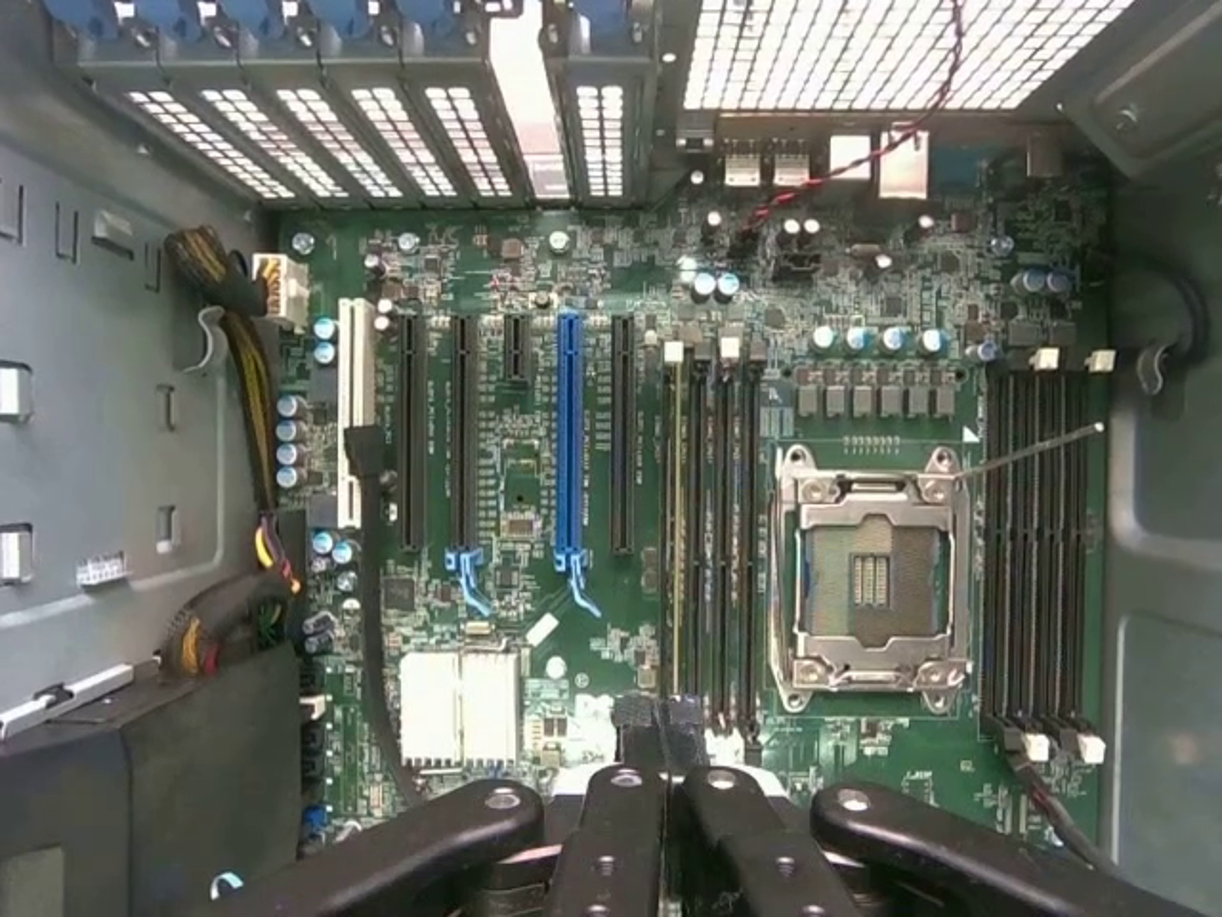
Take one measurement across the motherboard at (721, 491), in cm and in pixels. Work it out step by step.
Real size ≈ 31.7 cm
Opposite edges: (280, 485), (1103, 498)
Apparent size = √((1103 − 280)² + (498 − 485)²) = 823 px
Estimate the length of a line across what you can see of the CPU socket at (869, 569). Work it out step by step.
Real size ≈ 8.3 cm
Opposite edges: (869, 472), (869, 690)
Apparent size = 690 − 472 = 218 px
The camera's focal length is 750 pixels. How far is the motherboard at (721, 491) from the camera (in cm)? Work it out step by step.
Depth = focal length × real size ÷ apparent size = 750 × 31.7 ÷ 823 = 28.9 cm
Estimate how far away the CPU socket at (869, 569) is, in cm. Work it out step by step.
Depth = focal length × real size ÷ apparent size = 750 × 8.3 ÷ 218 = 28.6 cm
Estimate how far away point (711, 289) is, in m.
0.283
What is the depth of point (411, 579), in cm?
29.4
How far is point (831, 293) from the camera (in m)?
0.290
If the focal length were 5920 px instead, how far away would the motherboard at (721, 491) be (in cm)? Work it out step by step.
Depth = focal length × real size ÷ apparent size = 5920 × 31.7 ÷ 823 = 228.0 cm
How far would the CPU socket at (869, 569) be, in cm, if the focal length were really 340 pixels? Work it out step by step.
Depth = focal length × real size ÷ apparent size = 340 × 8.3 ÷ 218 = 12.9 cm
